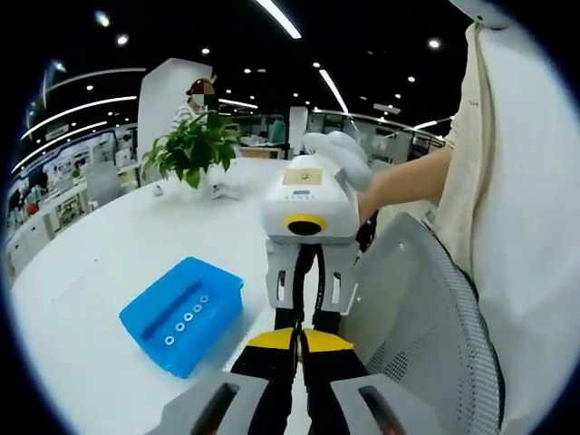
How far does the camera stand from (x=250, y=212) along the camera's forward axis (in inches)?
22.87

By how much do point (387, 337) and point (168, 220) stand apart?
635 millimetres

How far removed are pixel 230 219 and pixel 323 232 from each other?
45.5cm

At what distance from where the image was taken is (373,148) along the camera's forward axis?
4633 mm

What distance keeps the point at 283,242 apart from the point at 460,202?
20.7 centimetres

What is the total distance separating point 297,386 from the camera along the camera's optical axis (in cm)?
17.6

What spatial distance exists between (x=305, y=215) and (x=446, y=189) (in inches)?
8.14

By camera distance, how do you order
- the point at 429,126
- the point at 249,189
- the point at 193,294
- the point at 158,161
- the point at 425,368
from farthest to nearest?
the point at 429,126, the point at 249,189, the point at 158,161, the point at 193,294, the point at 425,368

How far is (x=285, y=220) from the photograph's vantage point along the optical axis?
0.122 meters

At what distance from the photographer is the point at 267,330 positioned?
246 millimetres

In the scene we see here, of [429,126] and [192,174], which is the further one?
[429,126]

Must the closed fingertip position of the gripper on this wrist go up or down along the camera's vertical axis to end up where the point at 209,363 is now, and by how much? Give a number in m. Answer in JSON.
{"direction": "down", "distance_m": 0.104}

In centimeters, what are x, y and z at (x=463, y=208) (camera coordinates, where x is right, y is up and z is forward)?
(18.4, 3.1, 15.8)

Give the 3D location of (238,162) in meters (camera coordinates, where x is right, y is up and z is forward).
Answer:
(-0.511, 0.602, 1.427)

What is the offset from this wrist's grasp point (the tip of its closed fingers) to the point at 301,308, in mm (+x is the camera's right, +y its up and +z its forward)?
(-4, -7, 50)

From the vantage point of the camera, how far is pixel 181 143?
1.581ft

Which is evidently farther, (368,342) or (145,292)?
(368,342)

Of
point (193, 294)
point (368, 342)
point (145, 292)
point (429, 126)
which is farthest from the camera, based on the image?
point (429, 126)

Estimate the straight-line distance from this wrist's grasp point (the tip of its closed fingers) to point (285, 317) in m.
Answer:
0.047

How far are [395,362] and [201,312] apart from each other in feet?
0.934

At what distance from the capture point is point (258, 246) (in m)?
0.428

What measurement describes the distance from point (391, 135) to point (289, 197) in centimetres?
557.7

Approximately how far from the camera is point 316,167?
0.394 ft

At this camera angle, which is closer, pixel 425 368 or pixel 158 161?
pixel 425 368

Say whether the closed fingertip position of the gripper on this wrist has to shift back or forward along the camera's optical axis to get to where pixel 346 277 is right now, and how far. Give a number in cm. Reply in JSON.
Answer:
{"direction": "forward", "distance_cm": 4.2}

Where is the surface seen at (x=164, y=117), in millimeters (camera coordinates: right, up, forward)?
(-1825, 1588, 1689)

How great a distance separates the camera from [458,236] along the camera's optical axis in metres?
0.164
